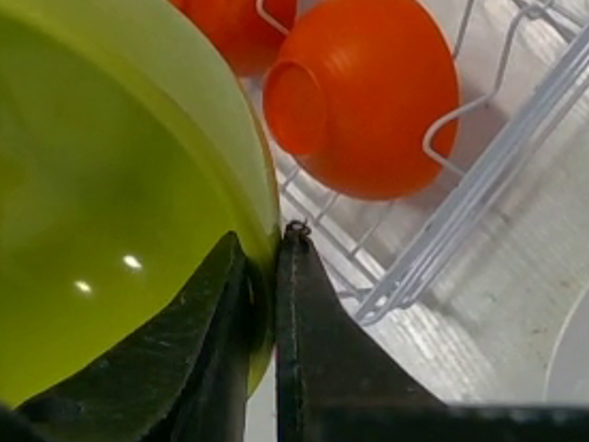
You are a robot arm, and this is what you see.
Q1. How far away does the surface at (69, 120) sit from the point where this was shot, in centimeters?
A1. about 18.2cm

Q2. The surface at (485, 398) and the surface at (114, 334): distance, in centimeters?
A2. about 29.4cm

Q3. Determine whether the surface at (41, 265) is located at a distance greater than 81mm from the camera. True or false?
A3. true

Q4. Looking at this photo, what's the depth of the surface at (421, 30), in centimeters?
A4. about 38.8cm

